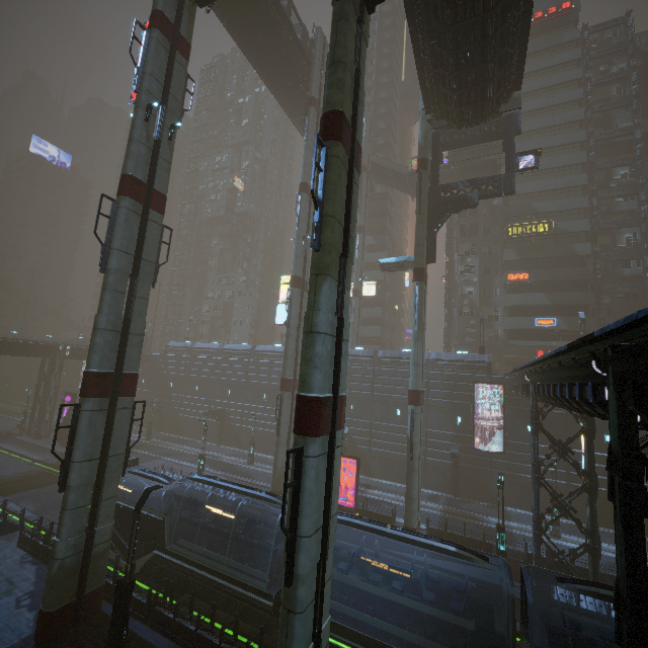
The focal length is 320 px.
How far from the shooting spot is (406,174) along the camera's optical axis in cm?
4503

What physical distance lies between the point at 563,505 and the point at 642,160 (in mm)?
43539

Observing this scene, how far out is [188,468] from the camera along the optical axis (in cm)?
3388

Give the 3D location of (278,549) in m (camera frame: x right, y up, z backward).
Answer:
(-1.95, -9.73, -14.00)

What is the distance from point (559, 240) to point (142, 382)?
2528 inches

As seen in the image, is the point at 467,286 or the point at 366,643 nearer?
the point at 366,643

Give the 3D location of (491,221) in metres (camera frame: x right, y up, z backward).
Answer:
(24.07, 14.76, -46.53)

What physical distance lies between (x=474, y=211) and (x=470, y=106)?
96.2 feet

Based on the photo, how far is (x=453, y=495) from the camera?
104ft

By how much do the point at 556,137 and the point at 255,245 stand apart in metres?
51.3

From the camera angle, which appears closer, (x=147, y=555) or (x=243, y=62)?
(x=147, y=555)

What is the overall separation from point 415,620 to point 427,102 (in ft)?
95.1

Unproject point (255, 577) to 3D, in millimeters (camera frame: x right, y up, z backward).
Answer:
(-3131, -11620, -14844)

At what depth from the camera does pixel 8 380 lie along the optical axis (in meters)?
70.1

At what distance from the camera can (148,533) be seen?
1603 cm

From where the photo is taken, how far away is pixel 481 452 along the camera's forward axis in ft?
99.8

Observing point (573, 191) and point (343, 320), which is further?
point (573, 191)

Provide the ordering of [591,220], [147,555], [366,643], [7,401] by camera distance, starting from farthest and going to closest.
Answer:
[7,401] → [591,220] → [147,555] → [366,643]

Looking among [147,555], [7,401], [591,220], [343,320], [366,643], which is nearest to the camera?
[343,320]

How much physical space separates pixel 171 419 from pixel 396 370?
35.5 meters

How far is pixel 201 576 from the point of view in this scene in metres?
14.3

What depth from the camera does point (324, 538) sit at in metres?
9.22

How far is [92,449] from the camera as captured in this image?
1351 centimetres
